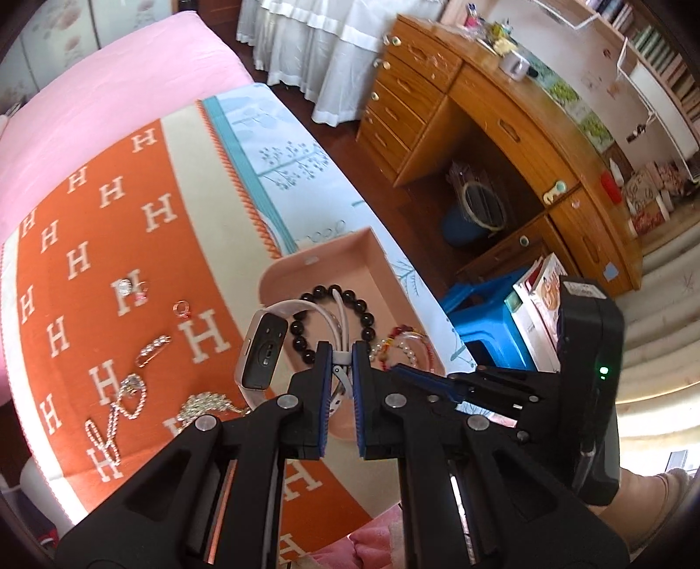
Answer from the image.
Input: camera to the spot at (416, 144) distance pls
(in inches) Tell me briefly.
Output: The spot at (416, 144) lies at roughly 38.9 in from the camera.
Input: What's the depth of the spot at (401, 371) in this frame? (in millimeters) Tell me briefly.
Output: The z-distance from the camera to the spot at (401, 371) is 182 mm.
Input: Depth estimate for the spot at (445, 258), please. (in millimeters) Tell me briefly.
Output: The depth of the spot at (445, 258) is 1180 mm.
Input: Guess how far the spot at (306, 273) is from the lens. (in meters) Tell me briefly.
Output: In camera coordinates, the spot at (306, 273) has a depth of 0.286 m.
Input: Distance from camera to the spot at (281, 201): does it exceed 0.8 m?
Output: No
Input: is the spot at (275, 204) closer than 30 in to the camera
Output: Yes
